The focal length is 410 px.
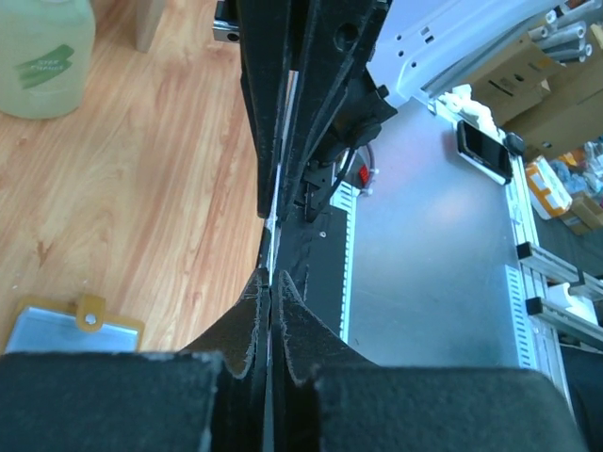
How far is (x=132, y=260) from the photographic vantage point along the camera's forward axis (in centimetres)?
38.2

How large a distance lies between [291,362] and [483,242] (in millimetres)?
738

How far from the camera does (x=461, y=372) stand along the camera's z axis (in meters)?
0.03

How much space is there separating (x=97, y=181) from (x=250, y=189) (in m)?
0.17

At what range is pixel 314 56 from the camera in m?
0.15

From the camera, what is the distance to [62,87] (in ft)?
1.16

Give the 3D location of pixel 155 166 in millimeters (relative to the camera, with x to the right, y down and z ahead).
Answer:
(-159, -65, 436)

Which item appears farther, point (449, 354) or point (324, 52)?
point (449, 354)

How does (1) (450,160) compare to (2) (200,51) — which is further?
(1) (450,160)

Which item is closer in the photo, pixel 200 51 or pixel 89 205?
pixel 89 205

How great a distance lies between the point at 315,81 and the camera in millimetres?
152

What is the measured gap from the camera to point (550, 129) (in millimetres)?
2939

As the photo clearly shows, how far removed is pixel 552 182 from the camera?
116.43 inches

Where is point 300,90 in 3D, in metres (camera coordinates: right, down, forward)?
(-0.001, -0.051, 0.154)

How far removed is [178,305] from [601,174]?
12.834 feet

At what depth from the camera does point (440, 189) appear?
0.72 m

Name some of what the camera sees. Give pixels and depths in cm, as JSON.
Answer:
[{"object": "pale green bottle", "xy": [35, 56], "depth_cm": 31.0}]

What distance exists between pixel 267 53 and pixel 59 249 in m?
0.30
